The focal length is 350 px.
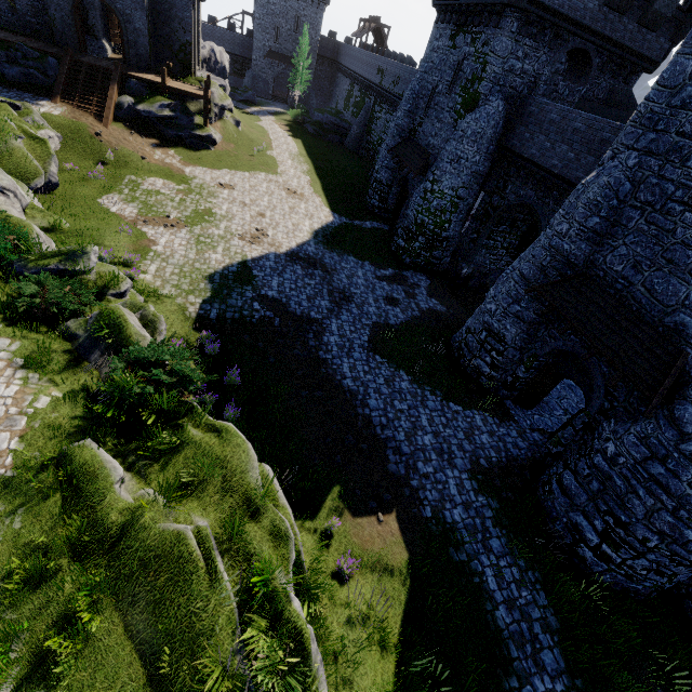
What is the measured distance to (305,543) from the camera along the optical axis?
931 centimetres

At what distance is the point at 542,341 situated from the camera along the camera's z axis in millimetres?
14664

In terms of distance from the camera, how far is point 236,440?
8203 mm

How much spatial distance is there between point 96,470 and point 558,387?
20.1 meters

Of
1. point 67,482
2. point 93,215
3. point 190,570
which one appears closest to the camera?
point 190,570

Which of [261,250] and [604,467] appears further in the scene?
[261,250]

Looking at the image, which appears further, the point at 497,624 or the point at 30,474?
the point at 497,624

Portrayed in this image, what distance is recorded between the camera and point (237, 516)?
6.55 metres

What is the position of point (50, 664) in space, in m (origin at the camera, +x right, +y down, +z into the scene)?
(-4.41, 4.75, 5.16)

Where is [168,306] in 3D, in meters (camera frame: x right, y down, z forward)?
(-7.22, -1.60, 14.05)

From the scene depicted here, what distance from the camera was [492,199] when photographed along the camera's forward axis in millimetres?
22578

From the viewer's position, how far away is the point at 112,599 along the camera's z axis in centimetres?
584

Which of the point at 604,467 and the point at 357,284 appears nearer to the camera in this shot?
the point at 604,467

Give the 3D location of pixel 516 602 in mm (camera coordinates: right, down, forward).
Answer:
(4899, 7387, 9953)

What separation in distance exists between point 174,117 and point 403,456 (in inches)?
1179

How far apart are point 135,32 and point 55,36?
5518 millimetres

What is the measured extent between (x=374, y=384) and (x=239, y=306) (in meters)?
7.04

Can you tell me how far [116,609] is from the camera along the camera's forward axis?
228 inches

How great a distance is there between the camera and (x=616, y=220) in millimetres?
12094

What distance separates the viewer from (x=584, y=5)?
17312 millimetres

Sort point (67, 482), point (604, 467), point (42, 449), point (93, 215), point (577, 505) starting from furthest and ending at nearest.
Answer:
point (93, 215) → point (577, 505) → point (604, 467) → point (42, 449) → point (67, 482)

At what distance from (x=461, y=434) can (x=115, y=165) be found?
85.5ft

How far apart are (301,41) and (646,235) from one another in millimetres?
57025
